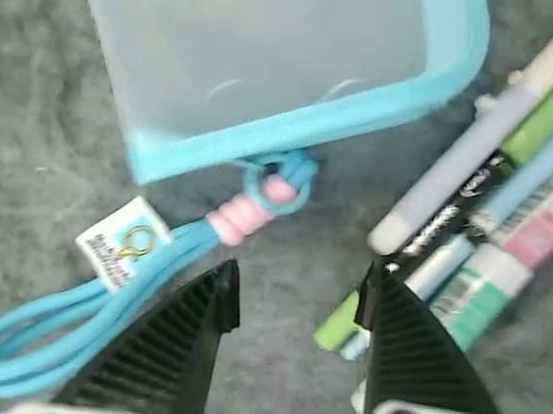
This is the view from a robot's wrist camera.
What is the distance between the camera and the point at column 188, row 36, in m? Just the number.
0.168
Tell me the distance between the point at column 216, row 126 and the point at column 486, row 321. In m, please. Just the number.
0.128
Give me the range from the camera to the point at column 216, row 126. In m, please. Just the number.
0.172
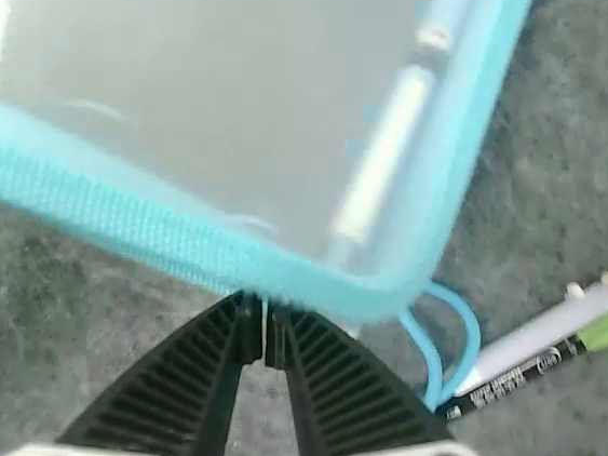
What is the distance between the camera and the point at column 477, row 430, in m? Just the number.
0.231
Tell me the distance between the point at column 348, row 22 and the point at column 420, row 11. In m, please. Just the number.
0.029
Give me the range from the camera to the point at column 420, row 11. In m, please. Just the number.
0.191
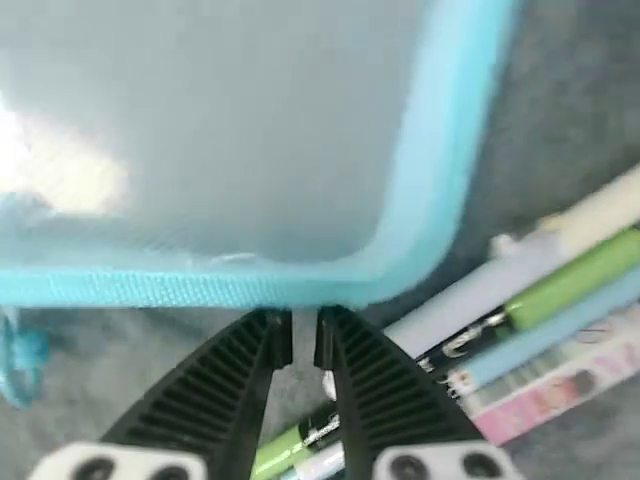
What is the distance between the camera and the point at column 342, row 251, in m? Just the number.
0.145
Tell me the distance between the point at column 156, row 465 and the point at column 41, row 49. In m, please. Just the number.
0.111
Give me the range from the camera to the point at column 41, row 49. In m, please. Just the number.
0.120
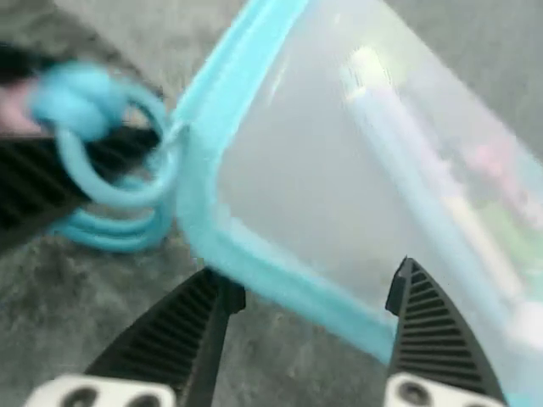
What is the distance between the camera and the point at column 50, row 271, in m? Just the number.
0.149
Tell me the distance between the point at column 308, row 360 and the point at column 289, row 197. In m, please. Just the number.
0.075
Give me the range from the camera to the point at column 323, row 77. In m, please. Just the number.
0.215
